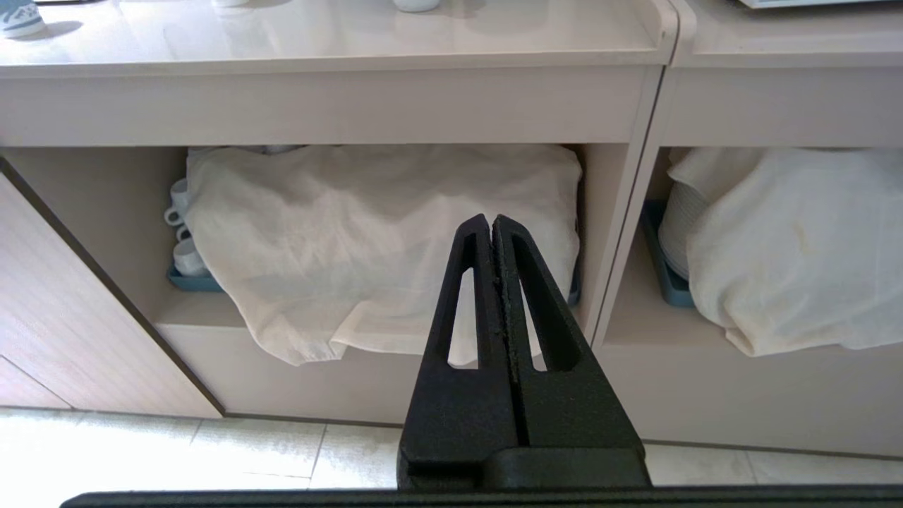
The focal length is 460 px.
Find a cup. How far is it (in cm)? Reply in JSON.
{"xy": [173, 216], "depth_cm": 90.7}
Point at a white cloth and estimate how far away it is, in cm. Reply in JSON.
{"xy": [324, 223], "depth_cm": 79.0}
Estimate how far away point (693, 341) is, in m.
0.782
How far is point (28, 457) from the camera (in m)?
1.122
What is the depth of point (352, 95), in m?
0.496
